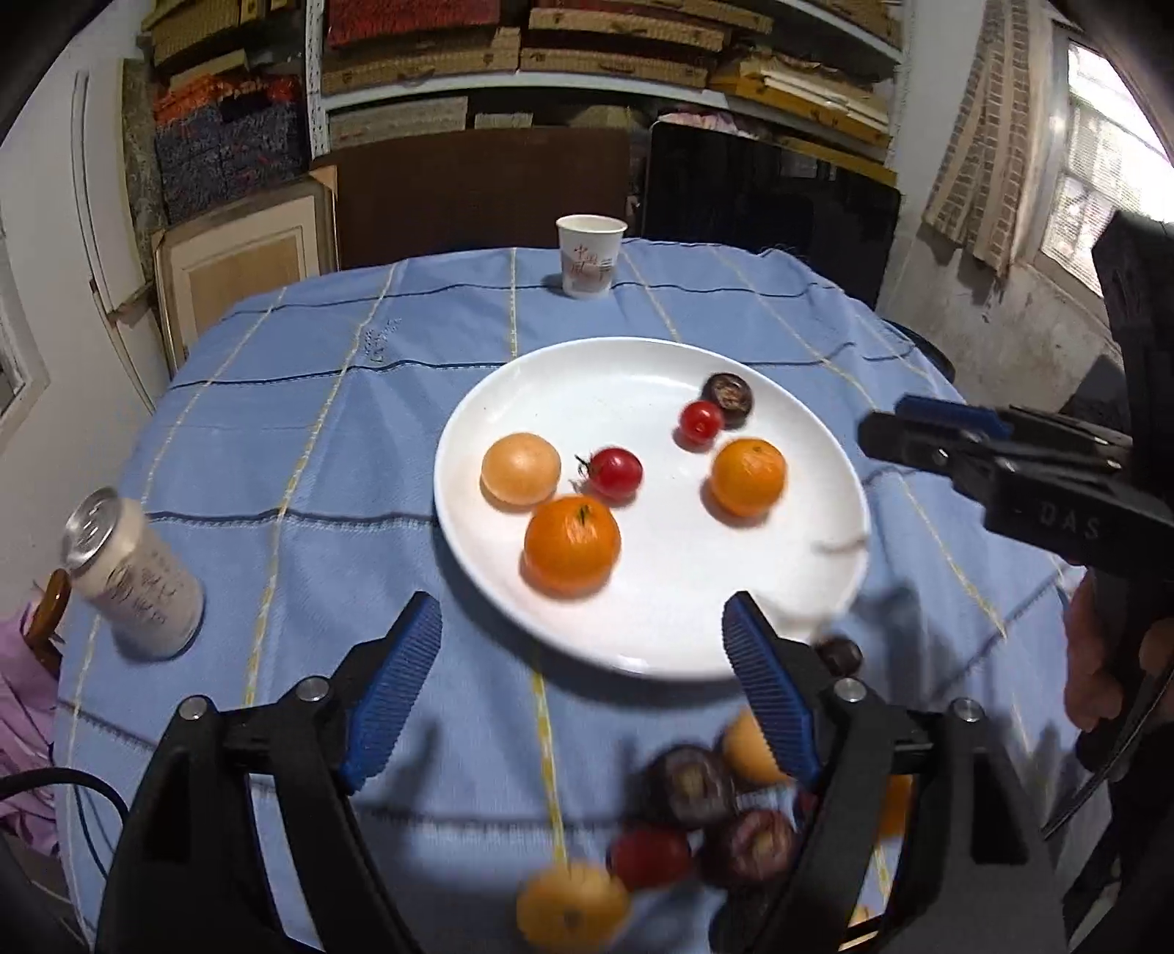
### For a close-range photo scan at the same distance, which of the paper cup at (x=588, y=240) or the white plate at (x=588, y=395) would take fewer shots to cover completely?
the paper cup

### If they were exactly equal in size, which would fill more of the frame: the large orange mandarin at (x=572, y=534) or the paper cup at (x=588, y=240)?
the large orange mandarin

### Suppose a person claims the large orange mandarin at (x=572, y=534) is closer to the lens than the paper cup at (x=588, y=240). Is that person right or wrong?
right

